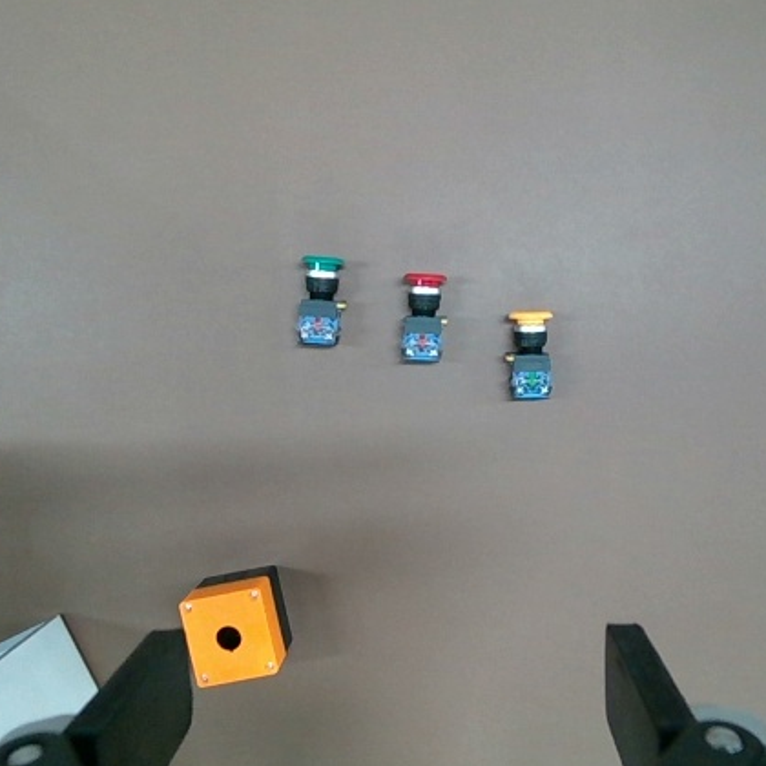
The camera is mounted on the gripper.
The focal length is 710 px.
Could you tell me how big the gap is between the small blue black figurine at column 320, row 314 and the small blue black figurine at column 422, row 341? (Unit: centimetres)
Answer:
5
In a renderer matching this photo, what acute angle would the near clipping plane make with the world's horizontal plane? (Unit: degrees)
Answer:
7
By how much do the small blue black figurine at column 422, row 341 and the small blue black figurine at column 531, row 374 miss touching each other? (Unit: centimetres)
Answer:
6
